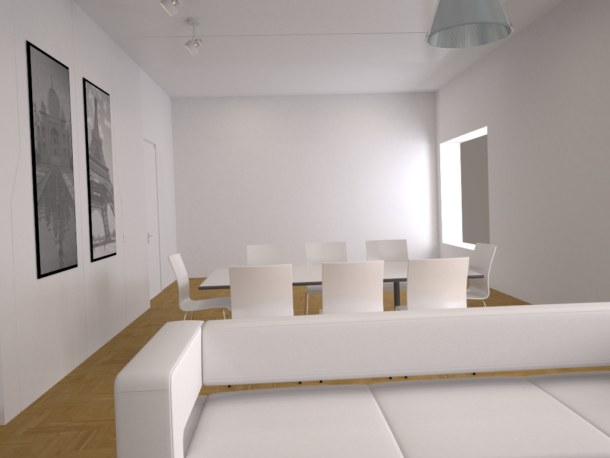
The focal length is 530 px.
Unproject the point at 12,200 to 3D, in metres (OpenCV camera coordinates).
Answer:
(-2.02, -0.12, 3.64)

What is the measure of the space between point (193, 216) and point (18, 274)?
6.62 meters

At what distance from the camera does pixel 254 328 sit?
234 centimetres

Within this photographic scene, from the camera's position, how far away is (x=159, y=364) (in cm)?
177

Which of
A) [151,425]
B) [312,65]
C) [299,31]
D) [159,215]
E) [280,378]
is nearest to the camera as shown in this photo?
[151,425]

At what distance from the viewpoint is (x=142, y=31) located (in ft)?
19.0

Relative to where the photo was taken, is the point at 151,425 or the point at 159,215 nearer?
the point at 151,425

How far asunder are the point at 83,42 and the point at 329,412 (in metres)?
4.48

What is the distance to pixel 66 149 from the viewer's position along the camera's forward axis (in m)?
4.57

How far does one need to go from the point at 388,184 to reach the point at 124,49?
577cm

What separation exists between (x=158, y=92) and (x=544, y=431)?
8.49 m

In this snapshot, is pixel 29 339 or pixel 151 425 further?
pixel 29 339

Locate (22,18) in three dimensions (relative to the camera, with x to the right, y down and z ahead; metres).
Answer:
(-2.08, -1.47, 3.88)

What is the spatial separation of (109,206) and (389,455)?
4664 millimetres

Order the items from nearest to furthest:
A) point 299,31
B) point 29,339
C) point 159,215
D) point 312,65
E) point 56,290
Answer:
point 29,339
point 56,290
point 299,31
point 312,65
point 159,215

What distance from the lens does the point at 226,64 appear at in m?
7.28

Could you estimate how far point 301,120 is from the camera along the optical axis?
34.0 ft

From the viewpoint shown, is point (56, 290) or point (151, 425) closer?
point (151, 425)

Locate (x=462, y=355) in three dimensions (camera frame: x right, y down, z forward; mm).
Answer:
(701, 613, 2351)

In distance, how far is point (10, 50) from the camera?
12.1ft

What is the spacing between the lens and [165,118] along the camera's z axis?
9.63 metres

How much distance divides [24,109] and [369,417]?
3.31m

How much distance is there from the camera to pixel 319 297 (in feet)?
25.2
